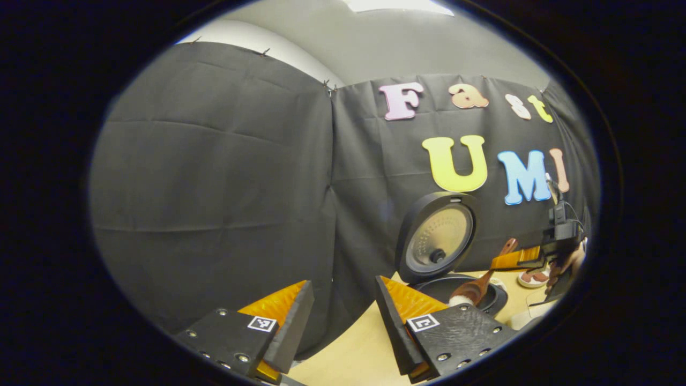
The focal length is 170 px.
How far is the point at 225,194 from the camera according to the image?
1.544 ft

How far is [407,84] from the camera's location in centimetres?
83.3

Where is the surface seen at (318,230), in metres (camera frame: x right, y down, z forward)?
(-0.119, 0.207, 0.814)

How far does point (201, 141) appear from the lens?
39.2cm

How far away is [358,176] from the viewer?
911 mm

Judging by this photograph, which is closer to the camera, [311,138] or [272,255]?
[272,255]

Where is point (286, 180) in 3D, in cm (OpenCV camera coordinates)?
(-23.9, -6.2, 70.2)

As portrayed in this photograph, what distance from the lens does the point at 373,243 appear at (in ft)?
2.779

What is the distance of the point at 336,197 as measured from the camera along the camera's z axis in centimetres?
96.6

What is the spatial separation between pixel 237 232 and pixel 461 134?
109.9 cm

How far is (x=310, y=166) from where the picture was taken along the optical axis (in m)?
0.828

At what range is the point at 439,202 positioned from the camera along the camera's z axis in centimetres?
32.0

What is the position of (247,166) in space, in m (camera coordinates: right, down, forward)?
(-0.347, -0.108, 0.551)

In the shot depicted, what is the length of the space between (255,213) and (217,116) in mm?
437

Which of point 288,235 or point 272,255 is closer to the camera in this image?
point 272,255

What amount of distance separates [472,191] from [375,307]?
69.8cm

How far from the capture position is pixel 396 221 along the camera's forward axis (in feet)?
2.630

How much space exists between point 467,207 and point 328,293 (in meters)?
0.822

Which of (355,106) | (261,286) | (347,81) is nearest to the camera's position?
(261,286)

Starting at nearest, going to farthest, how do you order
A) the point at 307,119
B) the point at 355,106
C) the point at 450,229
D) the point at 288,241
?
the point at 450,229 → the point at 288,241 → the point at 307,119 → the point at 355,106

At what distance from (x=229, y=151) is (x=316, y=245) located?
0.600 m

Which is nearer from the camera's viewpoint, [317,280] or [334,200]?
[317,280]

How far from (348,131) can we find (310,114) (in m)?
0.258
